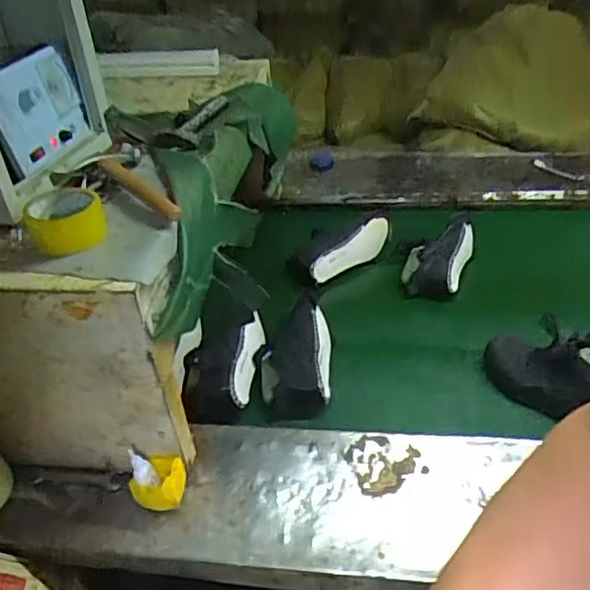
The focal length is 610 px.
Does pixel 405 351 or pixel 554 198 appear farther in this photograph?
pixel 554 198

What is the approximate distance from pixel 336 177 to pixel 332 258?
33.1cm

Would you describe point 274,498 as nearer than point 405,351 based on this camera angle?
Yes

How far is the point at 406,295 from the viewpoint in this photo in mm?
1295

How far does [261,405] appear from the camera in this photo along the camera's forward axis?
1.054 meters

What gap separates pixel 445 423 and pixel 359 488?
10.18 inches

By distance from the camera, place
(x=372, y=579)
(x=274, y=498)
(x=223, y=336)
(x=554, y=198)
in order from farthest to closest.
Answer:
(x=554, y=198) > (x=223, y=336) > (x=274, y=498) > (x=372, y=579)

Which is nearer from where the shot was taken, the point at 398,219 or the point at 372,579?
the point at 372,579

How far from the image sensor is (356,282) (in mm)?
1331

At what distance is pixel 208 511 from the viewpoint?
85.8cm

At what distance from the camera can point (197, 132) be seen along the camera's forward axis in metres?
1.036

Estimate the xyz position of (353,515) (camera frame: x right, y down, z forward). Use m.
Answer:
(0.081, 0.304, 0.847)

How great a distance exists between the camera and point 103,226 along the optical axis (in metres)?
0.820

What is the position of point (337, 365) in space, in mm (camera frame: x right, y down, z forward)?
(74, 125, 1085)

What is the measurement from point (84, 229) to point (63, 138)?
25.7cm

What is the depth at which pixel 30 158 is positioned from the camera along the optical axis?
889mm

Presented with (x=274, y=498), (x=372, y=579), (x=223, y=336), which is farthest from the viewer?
(x=223, y=336)

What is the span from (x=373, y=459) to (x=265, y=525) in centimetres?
18.8

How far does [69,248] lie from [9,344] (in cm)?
14.5

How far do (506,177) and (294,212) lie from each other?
1.810ft

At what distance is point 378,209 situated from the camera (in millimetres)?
1503

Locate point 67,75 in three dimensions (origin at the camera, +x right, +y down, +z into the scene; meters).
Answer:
(-0.362, -0.349, 0.977)

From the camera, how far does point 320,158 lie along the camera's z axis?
1.674 m
